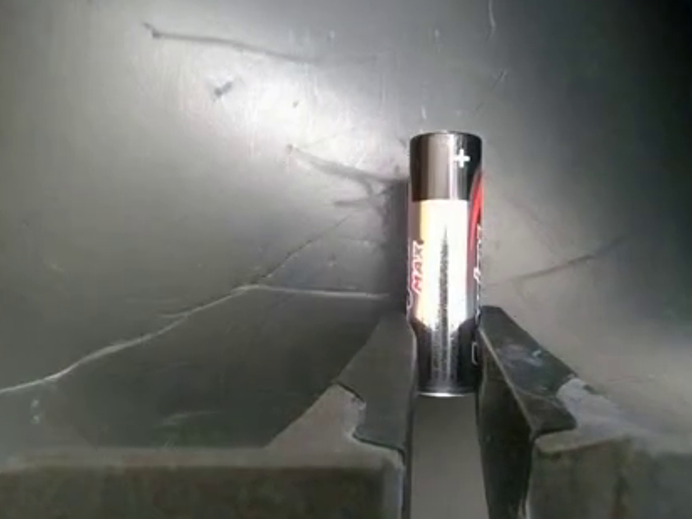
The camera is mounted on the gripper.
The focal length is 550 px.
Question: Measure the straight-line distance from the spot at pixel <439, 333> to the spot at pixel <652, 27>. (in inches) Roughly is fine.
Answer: 4

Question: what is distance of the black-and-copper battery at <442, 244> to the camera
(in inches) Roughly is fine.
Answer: 4

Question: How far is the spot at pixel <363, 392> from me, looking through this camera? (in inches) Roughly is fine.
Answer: 3

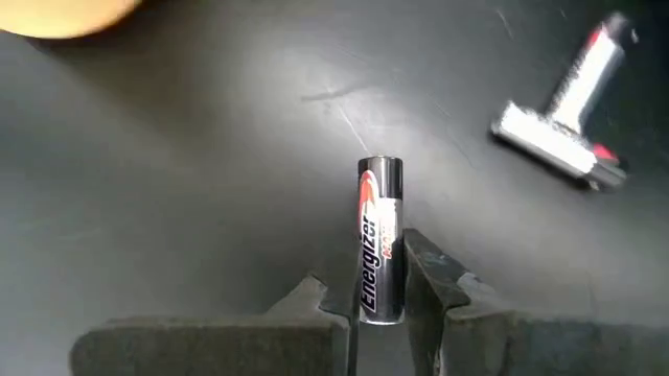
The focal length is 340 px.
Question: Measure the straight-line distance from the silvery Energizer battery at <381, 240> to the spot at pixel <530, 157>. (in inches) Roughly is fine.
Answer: 3

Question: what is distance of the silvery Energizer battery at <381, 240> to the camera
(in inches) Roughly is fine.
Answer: 4

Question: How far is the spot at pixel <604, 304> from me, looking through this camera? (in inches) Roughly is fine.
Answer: 5

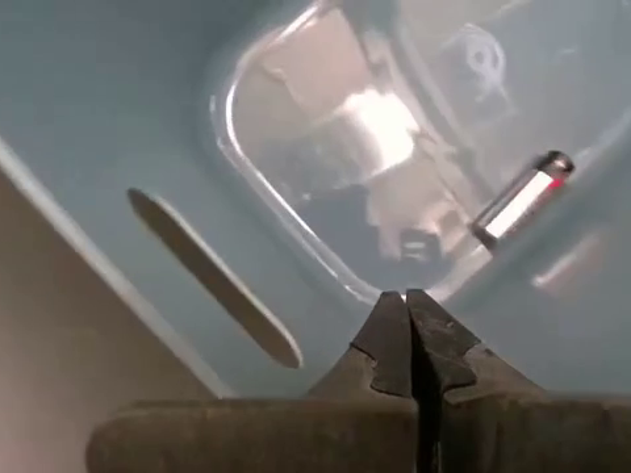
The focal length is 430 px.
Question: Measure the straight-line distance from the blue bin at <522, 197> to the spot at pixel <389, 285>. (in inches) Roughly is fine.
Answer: 3

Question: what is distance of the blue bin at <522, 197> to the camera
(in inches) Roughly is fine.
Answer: 8

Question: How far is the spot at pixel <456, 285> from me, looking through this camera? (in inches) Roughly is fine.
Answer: 8

